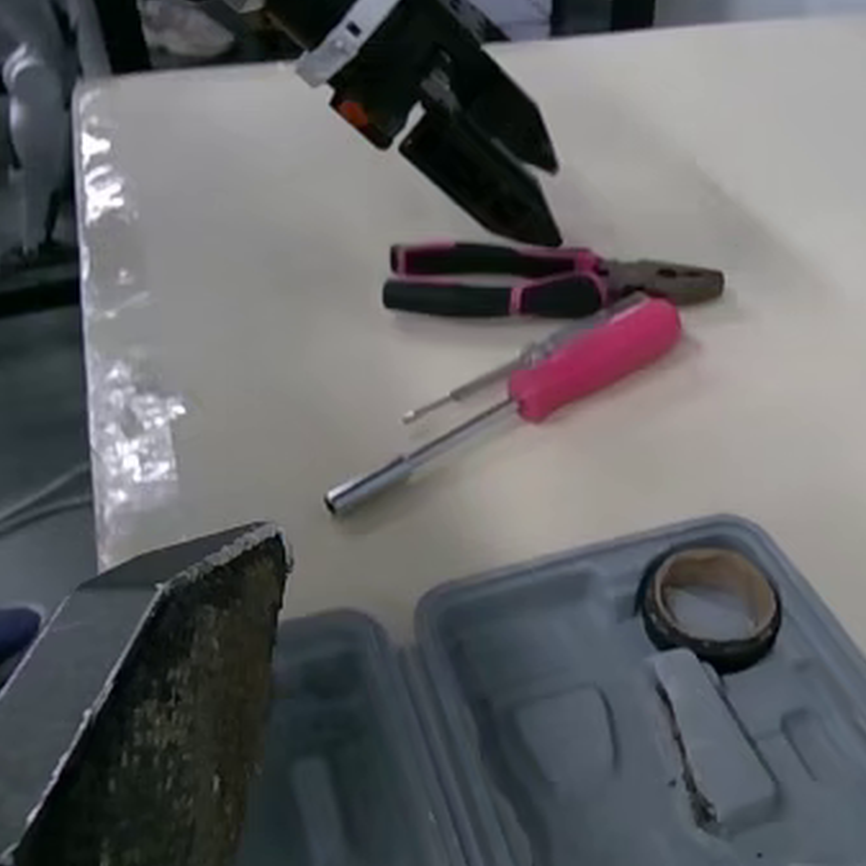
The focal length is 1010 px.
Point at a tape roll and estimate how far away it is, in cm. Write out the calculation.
Location: (713, 602)
Opposite edges: (644, 580), (776, 629)
Apparent span = √((776 - 644)² + (629 - 580)²) = 141 px
Real span ≈ 4.3 cm
Depth = focal length · real span / apparent span = 1010 · 4.3 / 141 = 30.8 cm
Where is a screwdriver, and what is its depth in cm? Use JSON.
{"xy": [643, 332], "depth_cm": 41.0}
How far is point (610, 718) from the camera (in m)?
0.287
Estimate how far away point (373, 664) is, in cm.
28.8
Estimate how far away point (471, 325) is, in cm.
45.0
